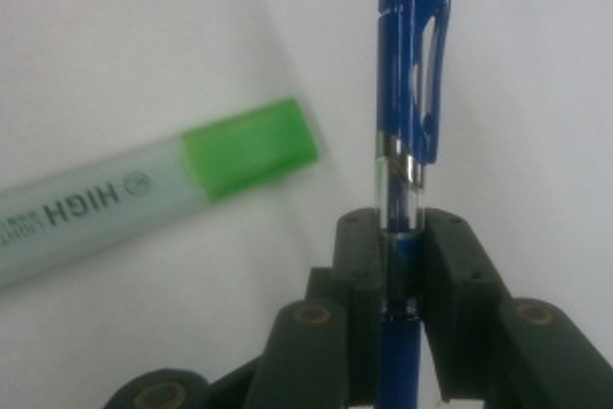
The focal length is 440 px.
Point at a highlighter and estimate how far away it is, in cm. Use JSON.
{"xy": [19, 229], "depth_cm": 11.9}
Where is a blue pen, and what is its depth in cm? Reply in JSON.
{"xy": [397, 147], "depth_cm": 8.5}
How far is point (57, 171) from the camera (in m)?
0.135
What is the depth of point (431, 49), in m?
0.083
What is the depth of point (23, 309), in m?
0.130
